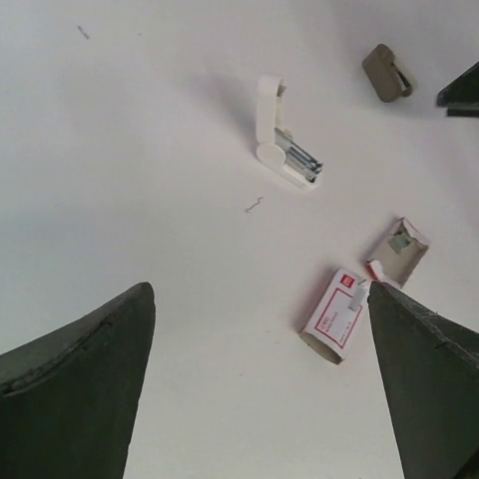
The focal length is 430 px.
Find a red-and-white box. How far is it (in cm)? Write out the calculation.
Location: (327, 333)
Endpoints: (319, 303), (356, 325)
Size in pixels = sqrt((356 - 319)^2 + (325 - 303)^2) = 43 px
Real size ≈ 3.3 cm
Depth = focal length * real size / size in pixels = 430 * 3.3 / 43 = 33.0 cm
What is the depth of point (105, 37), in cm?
34.0
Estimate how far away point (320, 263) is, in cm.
35.6
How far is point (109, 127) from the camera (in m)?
0.311
